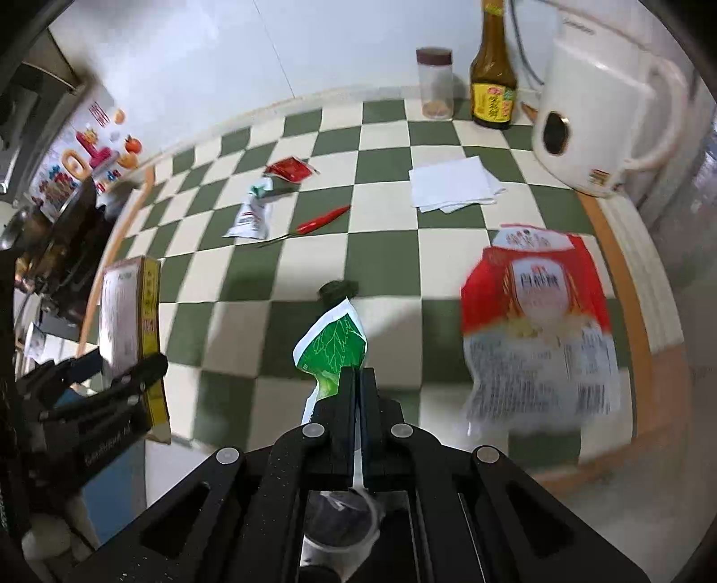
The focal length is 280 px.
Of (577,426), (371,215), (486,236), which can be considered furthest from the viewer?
(371,215)

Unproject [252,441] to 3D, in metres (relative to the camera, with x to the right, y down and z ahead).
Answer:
(-0.094, 0.121, 0.212)

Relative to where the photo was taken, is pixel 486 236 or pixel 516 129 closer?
pixel 486 236

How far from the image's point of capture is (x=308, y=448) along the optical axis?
0.069m

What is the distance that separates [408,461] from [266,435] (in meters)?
0.186

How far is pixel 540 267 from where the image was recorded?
22.9 centimetres

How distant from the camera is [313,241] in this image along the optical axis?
290 mm

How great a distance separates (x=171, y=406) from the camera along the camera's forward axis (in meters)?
0.239

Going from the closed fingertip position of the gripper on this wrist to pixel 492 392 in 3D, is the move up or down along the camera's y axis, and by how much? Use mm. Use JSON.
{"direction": "down", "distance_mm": 33}

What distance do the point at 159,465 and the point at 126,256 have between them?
15.04 inches

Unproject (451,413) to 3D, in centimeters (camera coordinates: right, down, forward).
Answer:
(7.3, 8.4, 19.5)

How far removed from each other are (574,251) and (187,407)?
446 mm

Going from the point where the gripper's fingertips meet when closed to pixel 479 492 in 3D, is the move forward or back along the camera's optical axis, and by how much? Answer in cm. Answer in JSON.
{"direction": "back", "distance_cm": 7.5}

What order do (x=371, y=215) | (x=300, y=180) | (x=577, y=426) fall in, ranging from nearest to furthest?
(x=577, y=426)
(x=371, y=215)
(x=300, y=180)

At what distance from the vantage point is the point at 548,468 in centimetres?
15.6

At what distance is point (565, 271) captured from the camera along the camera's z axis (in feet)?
0.724

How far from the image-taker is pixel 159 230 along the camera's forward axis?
37.9cm

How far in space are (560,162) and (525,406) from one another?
301mm

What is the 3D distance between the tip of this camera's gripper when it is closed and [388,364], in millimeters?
96

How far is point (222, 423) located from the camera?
22.3cm

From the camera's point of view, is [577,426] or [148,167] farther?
[148,167]

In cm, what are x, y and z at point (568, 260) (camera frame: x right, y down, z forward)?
(22.1, -4.7, 22.5)

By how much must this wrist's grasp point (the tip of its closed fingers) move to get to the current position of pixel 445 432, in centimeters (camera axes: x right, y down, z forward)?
(6.7, 6.1, 6.1)

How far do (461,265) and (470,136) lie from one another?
9.50 inches

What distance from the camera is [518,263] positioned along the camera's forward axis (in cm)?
23.5

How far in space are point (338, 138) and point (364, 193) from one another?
0.148 meters

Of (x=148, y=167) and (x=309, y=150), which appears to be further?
(x=148, y=167)
